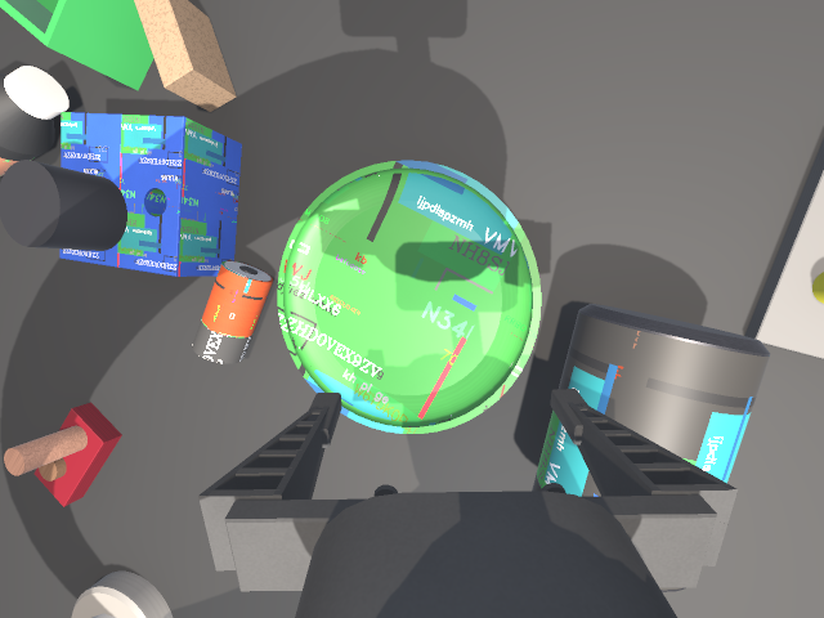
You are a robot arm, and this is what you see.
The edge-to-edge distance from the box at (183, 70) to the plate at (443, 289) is 9.6 centimeters.
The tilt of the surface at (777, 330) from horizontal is 0 degrees.
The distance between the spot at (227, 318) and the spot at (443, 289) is 13.7 centimeters.
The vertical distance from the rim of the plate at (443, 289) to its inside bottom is 1.0 centimeters.
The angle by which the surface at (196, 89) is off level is 90 degrees.
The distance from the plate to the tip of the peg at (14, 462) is 4.1 centimeters.
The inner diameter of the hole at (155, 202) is 1.7 centimeters.
